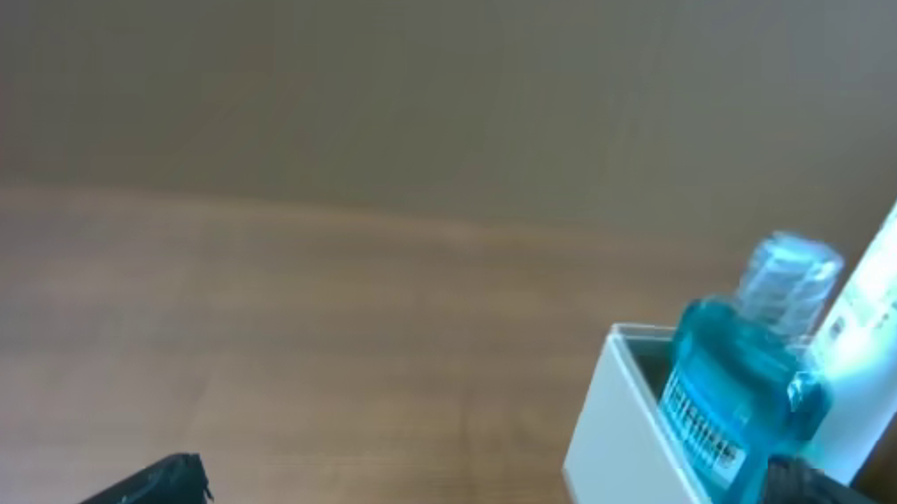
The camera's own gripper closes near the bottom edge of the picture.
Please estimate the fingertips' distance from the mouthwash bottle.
17.6 centimeters
